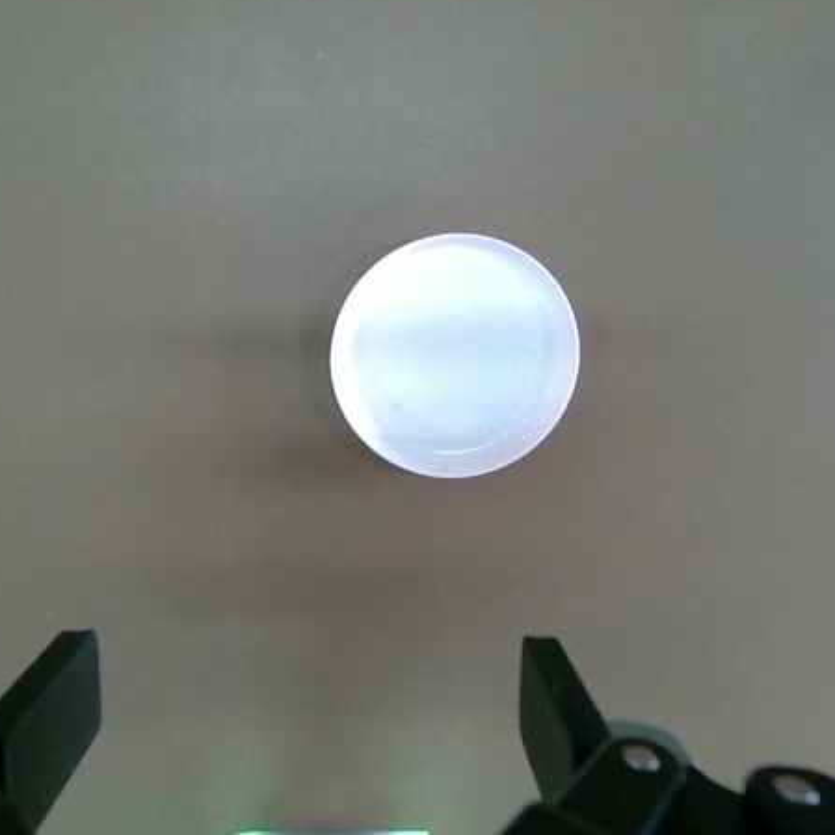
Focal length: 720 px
### find the forward offset of the white plate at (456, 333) from the fingertips along the tool axis
Use cm.
38.9 centimetres.

### To aim at the white plate, where should the TCP go, across and up or down? Use cm.
8.5 centimetres right, 5.9 centimetres up.

